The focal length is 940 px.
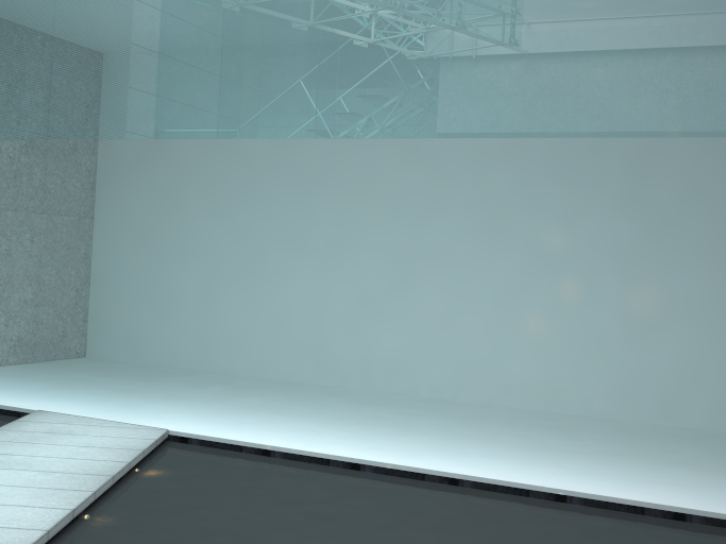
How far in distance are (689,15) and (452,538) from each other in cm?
241

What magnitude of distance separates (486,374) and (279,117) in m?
2.78

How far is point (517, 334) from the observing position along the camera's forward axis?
21.9 ft

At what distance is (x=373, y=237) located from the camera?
710 cm

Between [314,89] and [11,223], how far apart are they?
3.52 m

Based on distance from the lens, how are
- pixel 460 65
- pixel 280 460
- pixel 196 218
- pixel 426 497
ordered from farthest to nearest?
pixel 196 218 → pixel 280 460 → pixel 460 65 → pixel 426 497

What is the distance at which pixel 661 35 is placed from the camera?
411 cm

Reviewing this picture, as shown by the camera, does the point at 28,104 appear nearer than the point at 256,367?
Yes

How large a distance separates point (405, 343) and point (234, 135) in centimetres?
260

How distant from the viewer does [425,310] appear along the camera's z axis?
6.93 m

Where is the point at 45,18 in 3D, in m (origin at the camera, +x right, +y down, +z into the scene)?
(-1.86, -1.49, 5.44)

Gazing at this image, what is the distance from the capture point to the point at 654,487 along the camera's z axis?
4410 mm

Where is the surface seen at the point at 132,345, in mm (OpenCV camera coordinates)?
(-1954, 625, 7934)

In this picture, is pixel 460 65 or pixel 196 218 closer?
pixel 460 65

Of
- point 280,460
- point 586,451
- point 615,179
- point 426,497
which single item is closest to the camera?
point 426,497

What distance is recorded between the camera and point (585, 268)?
6.49 metres

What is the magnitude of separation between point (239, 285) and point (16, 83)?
260cm

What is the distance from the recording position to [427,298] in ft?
22.7

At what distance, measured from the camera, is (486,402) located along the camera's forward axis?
22.1ft

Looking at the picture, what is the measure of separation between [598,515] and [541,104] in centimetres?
182

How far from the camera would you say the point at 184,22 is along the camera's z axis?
5061 mm

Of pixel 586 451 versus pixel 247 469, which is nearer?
pixel 247 469

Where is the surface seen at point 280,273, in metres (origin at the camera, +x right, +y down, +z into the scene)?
(-0.65, 0.01, 7.40)
